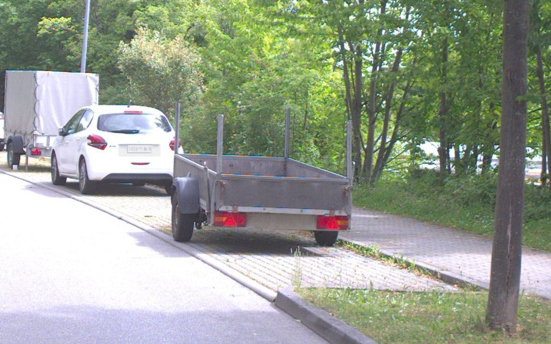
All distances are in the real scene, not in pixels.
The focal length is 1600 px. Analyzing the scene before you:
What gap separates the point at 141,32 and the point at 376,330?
33.9 meters

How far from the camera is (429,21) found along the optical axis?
24847 mm

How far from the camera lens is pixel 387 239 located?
1892cm

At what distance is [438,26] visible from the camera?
26179 millimetres

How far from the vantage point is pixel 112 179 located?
25971mm

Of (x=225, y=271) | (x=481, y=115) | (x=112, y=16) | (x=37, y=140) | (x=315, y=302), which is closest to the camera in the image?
(x=315, y=302)

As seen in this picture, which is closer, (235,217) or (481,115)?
(235,217)

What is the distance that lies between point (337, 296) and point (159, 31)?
28823 millimetres

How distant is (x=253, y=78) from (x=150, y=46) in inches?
200

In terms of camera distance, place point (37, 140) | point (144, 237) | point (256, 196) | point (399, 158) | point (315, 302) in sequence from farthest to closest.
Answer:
1. point (37, 140)
2. point (399, 158)
3. point (144, 237)
4. point (256, 196)
5. point (315, 302)

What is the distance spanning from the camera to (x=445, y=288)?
14.7m

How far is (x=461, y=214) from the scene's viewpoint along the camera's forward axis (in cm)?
2176

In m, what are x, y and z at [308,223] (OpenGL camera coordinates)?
(0.35, -0.55, -17.17)

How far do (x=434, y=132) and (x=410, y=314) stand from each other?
14849 mm

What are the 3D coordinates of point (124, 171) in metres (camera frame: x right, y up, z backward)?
(-2.45, 0.01, -25.90)

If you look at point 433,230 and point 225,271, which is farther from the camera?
point 433,230

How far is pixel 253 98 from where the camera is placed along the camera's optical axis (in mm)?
34225

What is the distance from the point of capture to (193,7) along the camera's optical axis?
4309 centimetres

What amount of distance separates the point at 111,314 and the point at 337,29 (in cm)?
1991

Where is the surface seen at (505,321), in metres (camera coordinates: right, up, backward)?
(1.55, -1.00, -10.91)

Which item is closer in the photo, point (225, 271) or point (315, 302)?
point (315, 302)

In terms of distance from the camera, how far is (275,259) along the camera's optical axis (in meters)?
16.8

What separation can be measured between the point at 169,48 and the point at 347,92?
26.9 ft
